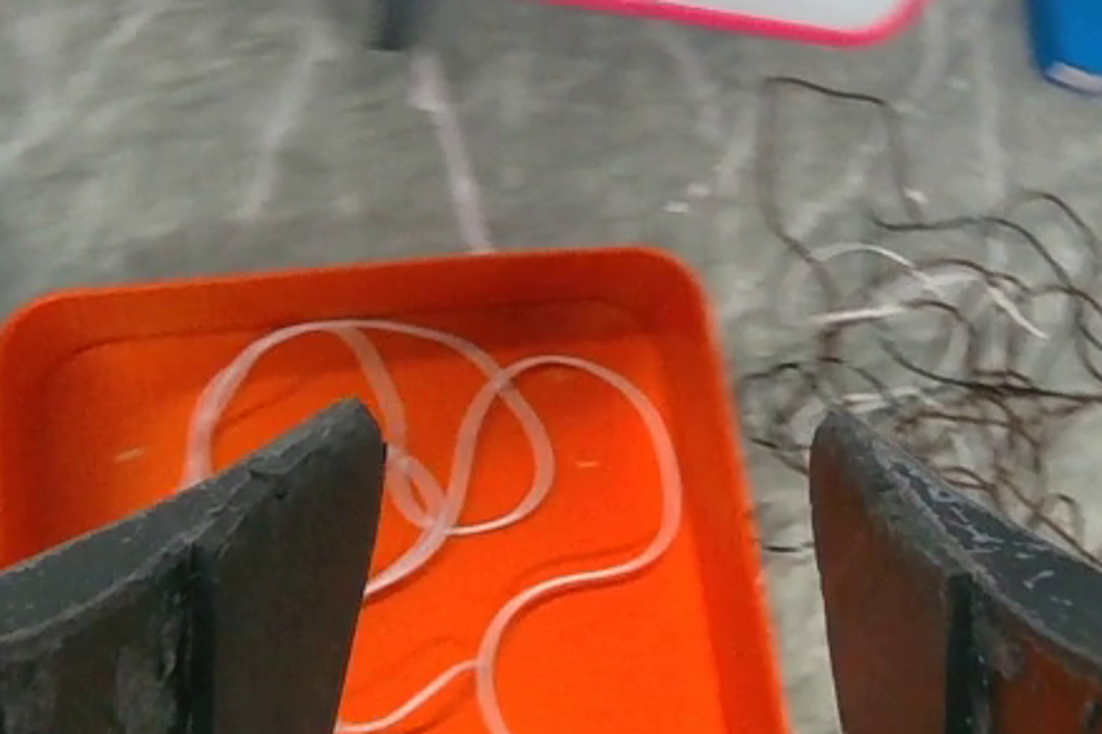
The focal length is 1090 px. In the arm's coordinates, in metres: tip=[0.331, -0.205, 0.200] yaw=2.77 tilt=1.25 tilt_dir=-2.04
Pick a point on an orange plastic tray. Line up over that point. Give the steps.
Orange plastic tray: pixel (329, 283)
Going straight down, the gripper lands at: (439, 559)
Offset right in the image ~ -0.039 m
Offset up in the image ~ 0.064 m
Image right, in the arm's axes = (cos(yaw), sin(yaw)) = (cos(2.77), sin(2.77)) = (-0.932, 0.363)
Image up, in the arm's axes = (-sin(yaw), cos(yaw)) = (-0.363, -0.932)
Move = offset right * image right + offset up * image up = -0.039 * (-0.932, 0.363) + 0.064 * (-0.363, -0.932) = (0.013, -0.074) m
Target = tip + move = (0.331, -0.205) + (0.013, -0.074) = (0.344, -0.279) m
Distance to move = sqrt(0.013**2 + (-0.074)**2) = 0.075 m
Already lined up (within 0.02 m)? 0.075 >= 0.02, so no
